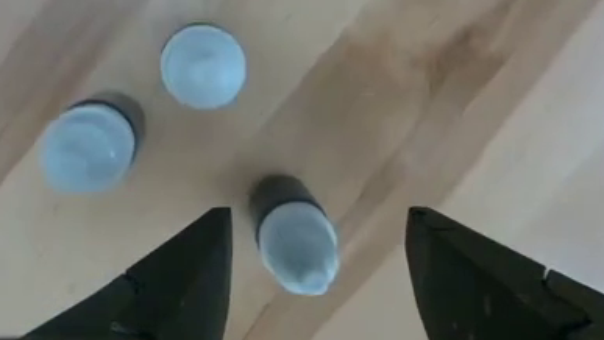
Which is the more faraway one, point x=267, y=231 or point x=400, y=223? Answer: point x=400, y=223
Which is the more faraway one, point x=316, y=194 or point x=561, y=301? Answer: point x=316, y=194
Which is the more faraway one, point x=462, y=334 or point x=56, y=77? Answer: point x=56, y=77
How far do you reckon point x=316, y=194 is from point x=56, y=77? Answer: 7.8 cm
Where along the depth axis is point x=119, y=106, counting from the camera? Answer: 13.3 cm
